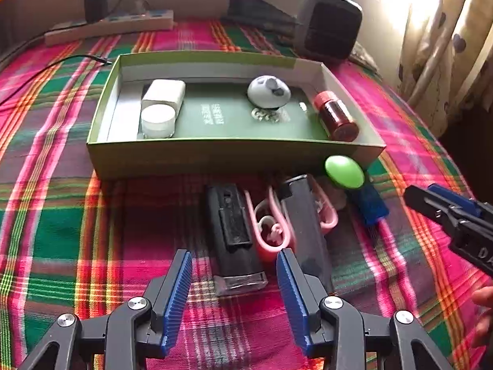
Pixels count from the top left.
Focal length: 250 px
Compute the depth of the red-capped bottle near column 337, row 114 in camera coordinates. 8.4 in.
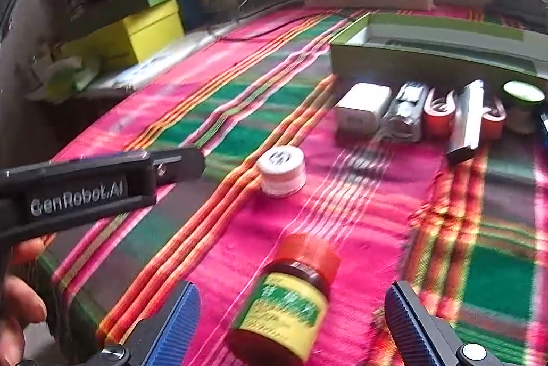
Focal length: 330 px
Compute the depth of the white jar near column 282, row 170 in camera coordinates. 7.3 in.
